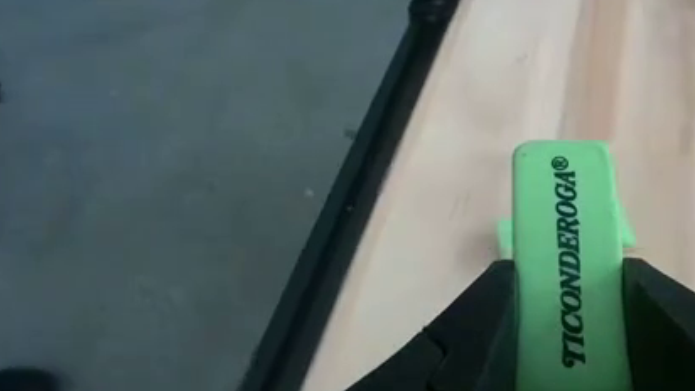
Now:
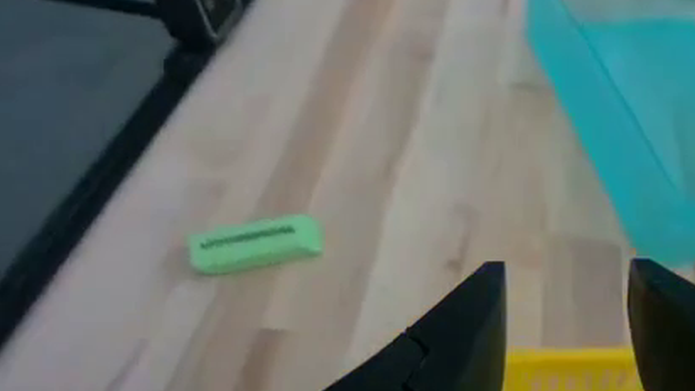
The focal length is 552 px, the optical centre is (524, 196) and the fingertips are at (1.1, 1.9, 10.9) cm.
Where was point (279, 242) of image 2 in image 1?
[586, 230]
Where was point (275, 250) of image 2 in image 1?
[584, 240]
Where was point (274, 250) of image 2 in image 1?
[582, 240]
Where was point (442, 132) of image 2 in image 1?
out of view
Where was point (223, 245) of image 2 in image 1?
[525, 230]
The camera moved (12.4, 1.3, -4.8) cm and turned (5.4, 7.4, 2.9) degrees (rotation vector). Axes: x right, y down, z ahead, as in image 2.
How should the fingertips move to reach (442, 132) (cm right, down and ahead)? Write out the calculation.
Same point in image 1: out of view, so can't triangulate
Depth by eye: about 35.4 cm
Right of the camera = (x - centre x) * depth / focal length = (442 - 524) * 35.4 / 552 = -5.3 cm
Down from the camera = (y - centre y) * depth / focal length = (132 - 196) * 35.4 / 552 = -4.1 cm
From the fingertips = (right, down, depth) - fingertips = (-5.3, -4.1, 35.4) - (1.1, 1.9, 10.9) = (-6.4, -6.0, 24.5) cm
Is that point where the fingertips would close? no
